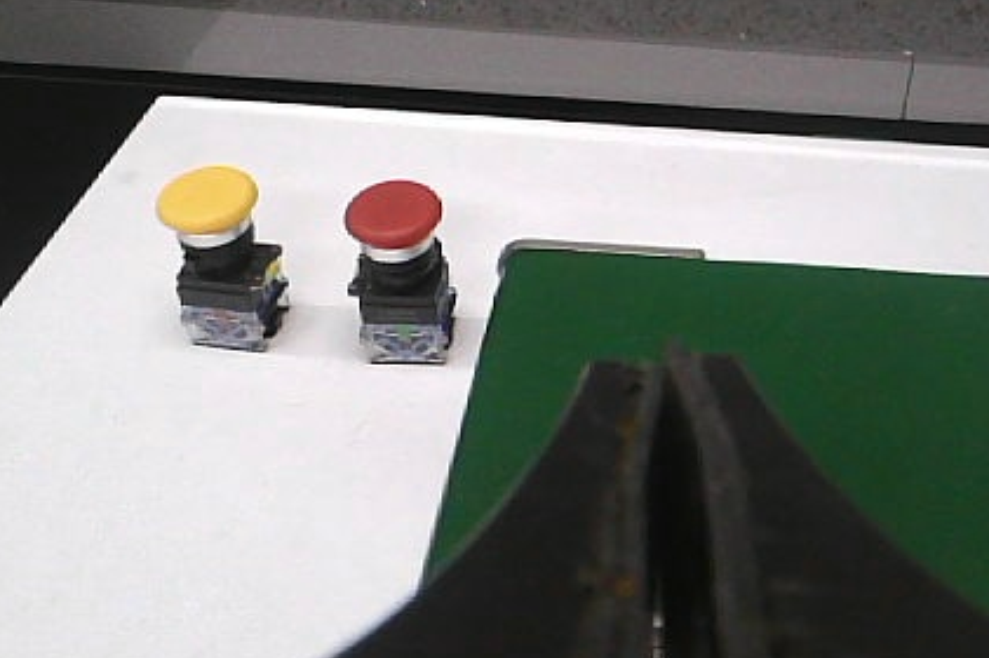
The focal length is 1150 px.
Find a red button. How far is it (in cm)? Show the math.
Position in the image: (395, 215)
Edge pixels: (346, 215), (440, 215)
Span in the image = 440 - 346 = 94 px
Real span ~ 3.7 cm
Distance = focal length * real span / span in the image = 1150 * 3.7 / 94 = 45.3 cm
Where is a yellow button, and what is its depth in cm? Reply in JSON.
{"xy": [212, 198], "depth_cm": 46.5}
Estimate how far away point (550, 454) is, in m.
0.09
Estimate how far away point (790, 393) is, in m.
0.40
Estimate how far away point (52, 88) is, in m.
0.67
